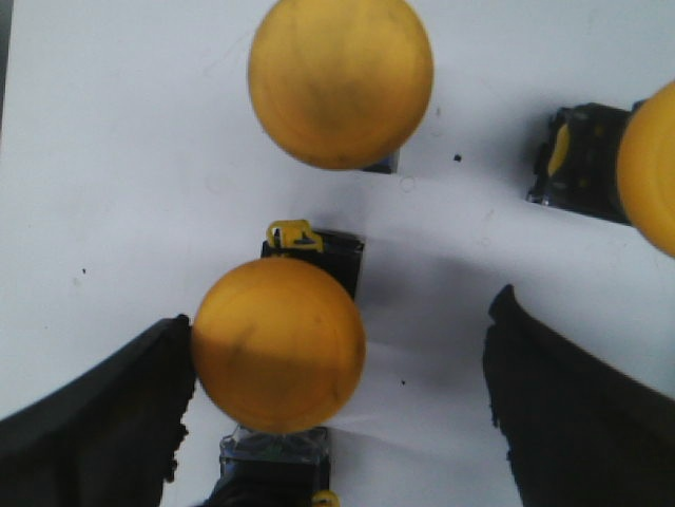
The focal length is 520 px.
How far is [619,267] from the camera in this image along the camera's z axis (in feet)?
0.570

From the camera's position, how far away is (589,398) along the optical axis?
3.29 inches

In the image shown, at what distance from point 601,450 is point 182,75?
0.166 metres

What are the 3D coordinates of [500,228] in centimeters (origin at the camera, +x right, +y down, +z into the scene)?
(5.5, 0.0, 17.6)

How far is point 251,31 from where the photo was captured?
179mm

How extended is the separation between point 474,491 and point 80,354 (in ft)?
0.500

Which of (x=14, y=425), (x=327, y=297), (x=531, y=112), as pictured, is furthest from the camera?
(x=531, y=112)

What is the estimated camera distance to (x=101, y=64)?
186mm

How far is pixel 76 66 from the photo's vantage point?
18.7 cm

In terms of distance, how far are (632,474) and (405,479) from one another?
5.07 inches

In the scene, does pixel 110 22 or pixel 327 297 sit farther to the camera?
pixel 110 22

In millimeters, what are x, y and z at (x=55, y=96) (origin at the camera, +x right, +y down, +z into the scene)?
(-102, -48, 188)

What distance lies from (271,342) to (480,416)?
105mm

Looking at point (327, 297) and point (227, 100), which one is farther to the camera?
point (227, 100)

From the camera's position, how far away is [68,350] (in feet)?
0.644

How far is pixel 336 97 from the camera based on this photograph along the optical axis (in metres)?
0.104

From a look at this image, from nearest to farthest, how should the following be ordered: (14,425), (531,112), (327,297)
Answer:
(14,425) → (327,297) → (531,112)

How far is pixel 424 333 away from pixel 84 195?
0.132m

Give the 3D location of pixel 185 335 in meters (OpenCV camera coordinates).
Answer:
(-0.036, 0.025, 0.122)

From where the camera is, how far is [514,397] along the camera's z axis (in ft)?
0.367

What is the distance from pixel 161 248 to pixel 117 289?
0.023 meters

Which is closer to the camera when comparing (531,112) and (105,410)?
(105,410)

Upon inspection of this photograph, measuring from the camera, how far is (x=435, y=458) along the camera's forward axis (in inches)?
7.30
